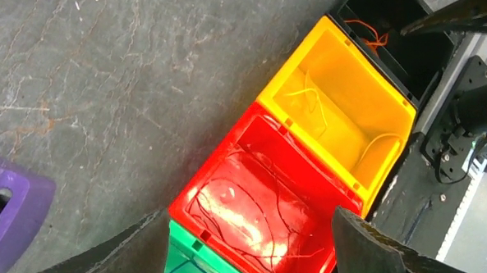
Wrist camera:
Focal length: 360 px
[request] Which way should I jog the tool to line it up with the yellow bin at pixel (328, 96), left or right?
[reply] Should be right.
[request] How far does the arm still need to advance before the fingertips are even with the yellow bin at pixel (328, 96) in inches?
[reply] Around 10.1 inches to go.
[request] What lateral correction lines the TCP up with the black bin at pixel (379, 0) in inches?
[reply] Around 6.0 inches right.
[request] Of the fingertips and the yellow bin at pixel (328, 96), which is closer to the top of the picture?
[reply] The yellow bin at pixel (328, 96) is closer to the top edge than the fingertips.
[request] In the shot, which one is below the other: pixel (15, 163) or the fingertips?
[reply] The fingertips appear below pixel (15, 163) in the shot.
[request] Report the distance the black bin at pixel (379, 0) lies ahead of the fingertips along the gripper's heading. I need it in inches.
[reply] Around 13.7 inches forward.
